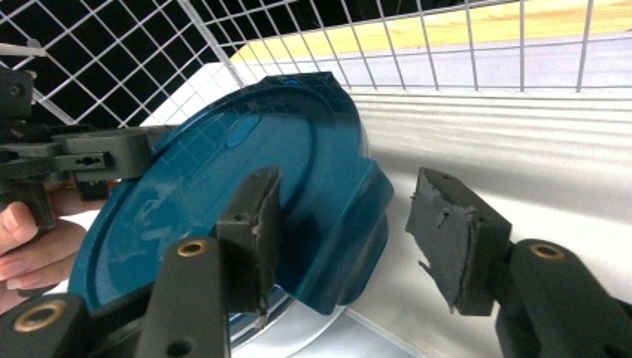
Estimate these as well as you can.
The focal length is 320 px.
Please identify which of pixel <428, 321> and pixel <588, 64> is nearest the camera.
The nearer one is pixel <428, 321>.
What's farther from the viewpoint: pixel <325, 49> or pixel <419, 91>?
Pixel <325, 49> is farther.
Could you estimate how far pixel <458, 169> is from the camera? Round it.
Roughly 17 centimetres.
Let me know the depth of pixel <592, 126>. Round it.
Somewhere near 15 centimetres.
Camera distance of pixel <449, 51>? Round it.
It's about 25 centimetres away.
